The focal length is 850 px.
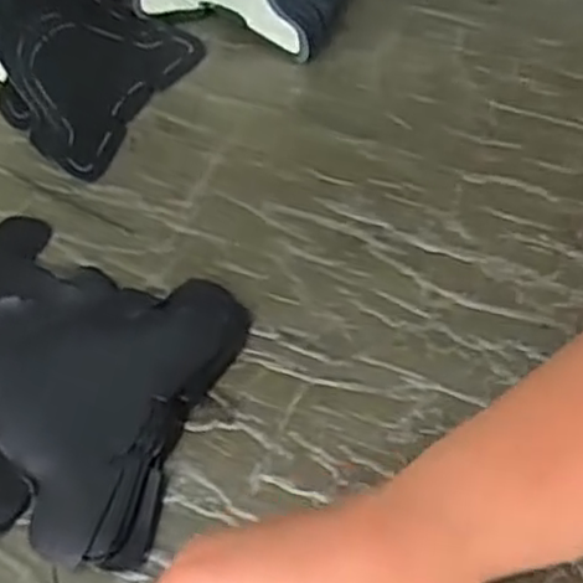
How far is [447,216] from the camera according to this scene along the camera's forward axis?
483 millimetres

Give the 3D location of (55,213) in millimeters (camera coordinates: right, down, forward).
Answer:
(-140, -46, 509)

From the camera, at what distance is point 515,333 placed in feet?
1.430

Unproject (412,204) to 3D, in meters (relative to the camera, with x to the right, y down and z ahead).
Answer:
(0.071, -0.051, 0.491)

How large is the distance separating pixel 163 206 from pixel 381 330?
154 millimetres

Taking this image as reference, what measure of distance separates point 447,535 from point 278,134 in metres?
0.317

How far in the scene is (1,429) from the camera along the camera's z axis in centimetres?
41.4

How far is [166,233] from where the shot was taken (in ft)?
1.619

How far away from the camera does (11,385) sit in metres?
0.428

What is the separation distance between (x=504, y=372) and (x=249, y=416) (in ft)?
0.424

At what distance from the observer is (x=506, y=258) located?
0.462m

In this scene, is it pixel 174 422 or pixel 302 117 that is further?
pixel 302 117

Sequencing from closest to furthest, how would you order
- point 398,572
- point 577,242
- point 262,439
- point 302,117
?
point 398,572 < point 262,439 < point 577,242 < point 302,117

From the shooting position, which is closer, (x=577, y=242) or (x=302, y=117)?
(x=577, y=242)

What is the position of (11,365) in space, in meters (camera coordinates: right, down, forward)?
(-0.140, 0.037, 0.433)

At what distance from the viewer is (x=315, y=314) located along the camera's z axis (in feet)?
1.492

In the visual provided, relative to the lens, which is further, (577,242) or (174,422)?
(577,242)

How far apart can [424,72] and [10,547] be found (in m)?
0.373

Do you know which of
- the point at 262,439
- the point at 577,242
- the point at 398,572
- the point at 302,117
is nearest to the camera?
the point at 398,572

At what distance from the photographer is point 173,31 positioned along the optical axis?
582 millimetres

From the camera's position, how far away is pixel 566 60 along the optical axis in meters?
0.549

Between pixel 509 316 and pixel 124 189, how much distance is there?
24.1cm

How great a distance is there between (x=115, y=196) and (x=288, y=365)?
160mm
